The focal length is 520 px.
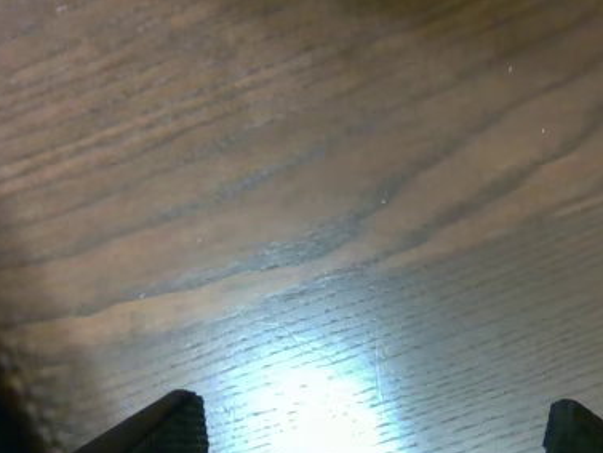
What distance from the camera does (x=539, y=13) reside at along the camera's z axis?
0.186 m

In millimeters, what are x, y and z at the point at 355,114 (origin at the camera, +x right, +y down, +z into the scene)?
(22, -43, 202)

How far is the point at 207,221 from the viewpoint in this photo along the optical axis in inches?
8.60

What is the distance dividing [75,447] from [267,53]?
19.4 centimetres

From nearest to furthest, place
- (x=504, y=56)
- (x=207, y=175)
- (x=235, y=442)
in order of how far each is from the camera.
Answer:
(x=504, y=56), (x=207, y=175), (x=235, y=442)

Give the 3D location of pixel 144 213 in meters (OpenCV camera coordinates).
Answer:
(-0.063, -0.005, 0.222)

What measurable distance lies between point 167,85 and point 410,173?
10.0 centimetres

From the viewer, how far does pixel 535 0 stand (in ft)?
0.608

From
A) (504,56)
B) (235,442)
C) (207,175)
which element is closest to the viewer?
(504,56)

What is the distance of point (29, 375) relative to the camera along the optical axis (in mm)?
242

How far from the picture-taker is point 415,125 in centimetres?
20.0

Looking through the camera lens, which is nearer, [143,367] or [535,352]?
[535,352]

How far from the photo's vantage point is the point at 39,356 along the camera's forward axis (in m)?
0.240

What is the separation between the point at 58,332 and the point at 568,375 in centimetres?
22.1

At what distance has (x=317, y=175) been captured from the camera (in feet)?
0.685

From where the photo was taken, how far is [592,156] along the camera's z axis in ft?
0.629

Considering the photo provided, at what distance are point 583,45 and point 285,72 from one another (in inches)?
4.47

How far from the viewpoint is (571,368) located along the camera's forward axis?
208 mm

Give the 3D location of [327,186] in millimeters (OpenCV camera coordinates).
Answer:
(11, -16, 209)

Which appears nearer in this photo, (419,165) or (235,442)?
(419,165)

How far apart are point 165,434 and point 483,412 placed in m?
0.175

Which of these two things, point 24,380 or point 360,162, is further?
point 24,380

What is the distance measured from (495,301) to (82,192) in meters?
0.175
